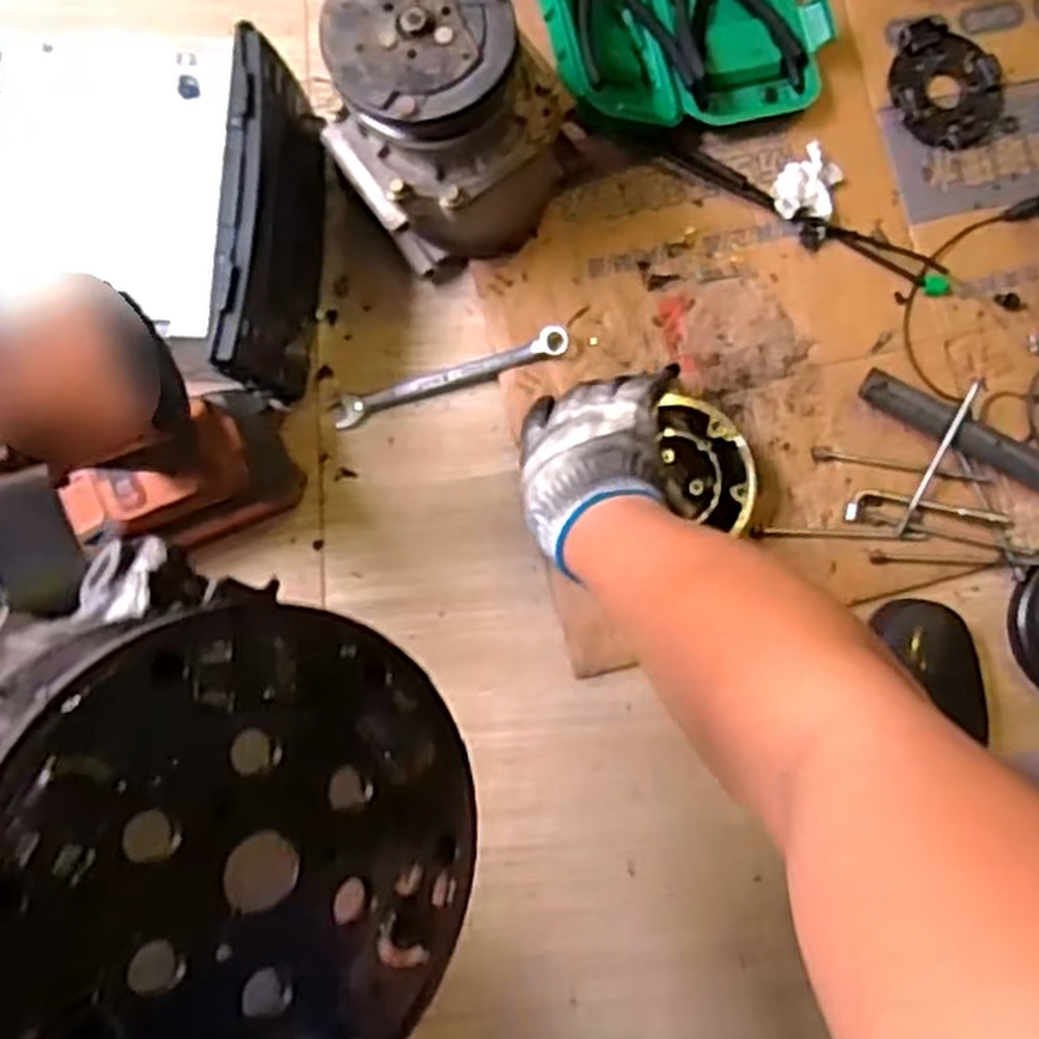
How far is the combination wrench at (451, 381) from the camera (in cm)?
69.3
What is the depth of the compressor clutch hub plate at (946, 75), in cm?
75.2
